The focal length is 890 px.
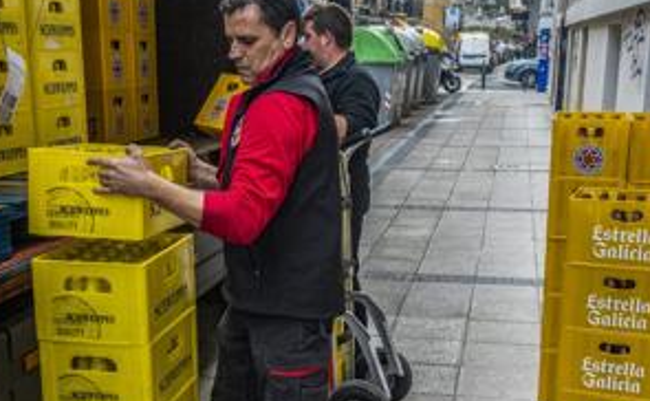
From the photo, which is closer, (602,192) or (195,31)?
(602,192)

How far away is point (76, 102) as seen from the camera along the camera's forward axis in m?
4.17

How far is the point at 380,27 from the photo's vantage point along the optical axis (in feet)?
67.0

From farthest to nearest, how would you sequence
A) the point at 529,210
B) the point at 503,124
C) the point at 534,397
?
1. the point at 503,124
2. the point at 529,210
3. the point at 534,397

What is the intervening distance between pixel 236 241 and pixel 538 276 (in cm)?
564

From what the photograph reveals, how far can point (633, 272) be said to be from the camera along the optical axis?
14.2ft

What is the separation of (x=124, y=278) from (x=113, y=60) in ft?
8.16

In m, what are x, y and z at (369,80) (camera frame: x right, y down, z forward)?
(0.24, -0.66, 5.01)

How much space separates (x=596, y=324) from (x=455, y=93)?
3160cm

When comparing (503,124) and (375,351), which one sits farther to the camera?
(503,124)

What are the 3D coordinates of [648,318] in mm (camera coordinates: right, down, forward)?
(1569, 574, 4340)

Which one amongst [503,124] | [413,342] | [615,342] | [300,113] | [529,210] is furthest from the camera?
[503,124]

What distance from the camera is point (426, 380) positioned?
18.2ft

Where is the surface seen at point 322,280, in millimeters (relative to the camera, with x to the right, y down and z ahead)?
(-8, 281, 3095)

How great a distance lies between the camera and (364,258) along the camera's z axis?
28.5ft

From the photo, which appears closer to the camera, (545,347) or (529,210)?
(545,347)

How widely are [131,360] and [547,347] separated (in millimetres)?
2939

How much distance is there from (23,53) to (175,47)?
7.01ft

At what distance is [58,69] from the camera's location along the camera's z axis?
400cm

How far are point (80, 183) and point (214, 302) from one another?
427cm

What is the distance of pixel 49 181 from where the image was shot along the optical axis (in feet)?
9.42

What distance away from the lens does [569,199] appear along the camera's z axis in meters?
4.53

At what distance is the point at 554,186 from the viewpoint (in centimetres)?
498
